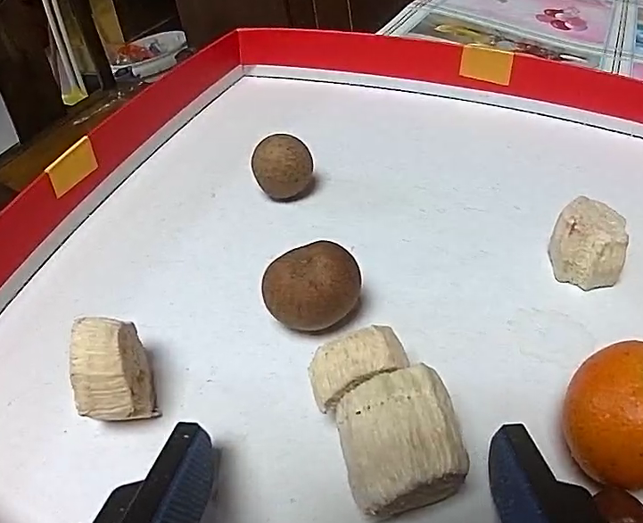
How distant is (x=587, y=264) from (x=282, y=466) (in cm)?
10.4

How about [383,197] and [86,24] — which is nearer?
[383,197]

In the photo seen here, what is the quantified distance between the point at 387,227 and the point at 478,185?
43 mm

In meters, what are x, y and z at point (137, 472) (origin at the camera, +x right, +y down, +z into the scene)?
(-0.045, 0.051, 0.122)

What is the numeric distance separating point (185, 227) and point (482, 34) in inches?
9.70

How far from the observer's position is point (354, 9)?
1.427 m

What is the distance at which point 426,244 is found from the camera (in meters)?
0.175

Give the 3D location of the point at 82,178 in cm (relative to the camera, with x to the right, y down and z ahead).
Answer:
(-9.2, -3.2, 19.7)

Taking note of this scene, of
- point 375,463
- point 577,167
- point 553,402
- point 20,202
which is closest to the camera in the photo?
point 375,463

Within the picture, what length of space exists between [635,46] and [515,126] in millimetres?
178

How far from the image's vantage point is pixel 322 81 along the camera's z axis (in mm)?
275

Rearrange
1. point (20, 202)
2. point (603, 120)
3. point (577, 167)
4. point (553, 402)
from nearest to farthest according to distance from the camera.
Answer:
1. point (553, 402)
2. point (20, 202)
3. point (577, 167)
4. point (603, 120)

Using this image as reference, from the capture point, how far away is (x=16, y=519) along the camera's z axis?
11.3cm

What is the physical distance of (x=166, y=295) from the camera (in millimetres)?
166

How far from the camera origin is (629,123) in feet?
0.733

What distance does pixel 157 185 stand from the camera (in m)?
0.213

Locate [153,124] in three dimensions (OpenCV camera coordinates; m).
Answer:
(-0.074, -0.061, 0.231)

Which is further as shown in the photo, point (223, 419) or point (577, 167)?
point (577, 167)

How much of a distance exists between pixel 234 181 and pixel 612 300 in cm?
14.2

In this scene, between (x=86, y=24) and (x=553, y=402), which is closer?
(x=553, y=402)

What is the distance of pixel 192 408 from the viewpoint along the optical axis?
134 mm

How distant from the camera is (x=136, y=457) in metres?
0.125

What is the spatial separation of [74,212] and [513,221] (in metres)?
0.161
